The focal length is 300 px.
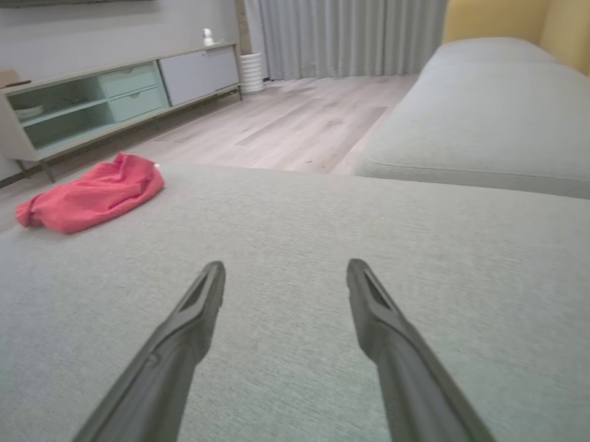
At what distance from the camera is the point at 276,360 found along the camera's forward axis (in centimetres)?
19.4

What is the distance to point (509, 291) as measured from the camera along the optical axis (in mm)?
218

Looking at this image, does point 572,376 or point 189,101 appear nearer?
point 572,376

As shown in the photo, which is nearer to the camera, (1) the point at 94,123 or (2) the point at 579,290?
(2) the point at 579,290

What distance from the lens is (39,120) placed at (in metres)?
1.571

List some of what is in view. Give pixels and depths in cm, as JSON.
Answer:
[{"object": "garment", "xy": [93, 194], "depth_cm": 38.6}]

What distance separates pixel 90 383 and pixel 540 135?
0.707 m

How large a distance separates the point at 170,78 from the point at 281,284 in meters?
2.428

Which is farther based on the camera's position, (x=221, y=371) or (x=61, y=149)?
(x=61, y=149)

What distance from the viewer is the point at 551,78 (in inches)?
35.18

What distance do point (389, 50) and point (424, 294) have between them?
3657 millimetres

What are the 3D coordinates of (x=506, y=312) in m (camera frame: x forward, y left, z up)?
(0.204, -0.143, -0.062)

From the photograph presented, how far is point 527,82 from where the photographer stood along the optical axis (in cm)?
85.3

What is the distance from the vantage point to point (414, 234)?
0.286 meters

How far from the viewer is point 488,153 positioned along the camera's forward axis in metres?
0.524

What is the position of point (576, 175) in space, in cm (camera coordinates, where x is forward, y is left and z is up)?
(45.9, -41.7, 6.7)

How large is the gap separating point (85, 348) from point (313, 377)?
0.606ft

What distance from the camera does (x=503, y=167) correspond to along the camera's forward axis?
1.639 ft
